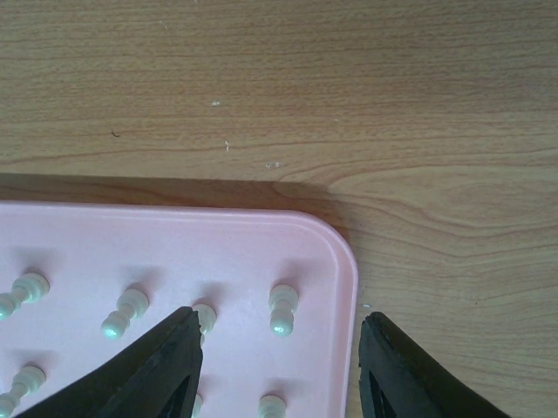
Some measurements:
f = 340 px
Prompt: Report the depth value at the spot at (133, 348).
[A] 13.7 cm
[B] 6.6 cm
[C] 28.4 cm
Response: [B] 6.6 cm

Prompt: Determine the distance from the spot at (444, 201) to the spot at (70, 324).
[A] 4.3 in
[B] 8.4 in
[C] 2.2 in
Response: [B] 8.4 in

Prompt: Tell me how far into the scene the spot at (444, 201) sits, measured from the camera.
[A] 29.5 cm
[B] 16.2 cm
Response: [B] 16.2 cm

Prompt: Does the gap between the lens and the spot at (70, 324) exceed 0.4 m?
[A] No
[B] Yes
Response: [A] No

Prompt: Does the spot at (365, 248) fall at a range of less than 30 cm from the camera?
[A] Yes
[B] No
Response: [A] Yes

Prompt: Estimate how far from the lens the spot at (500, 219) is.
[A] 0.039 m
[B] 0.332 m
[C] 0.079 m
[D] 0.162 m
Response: [D] 0.162 m

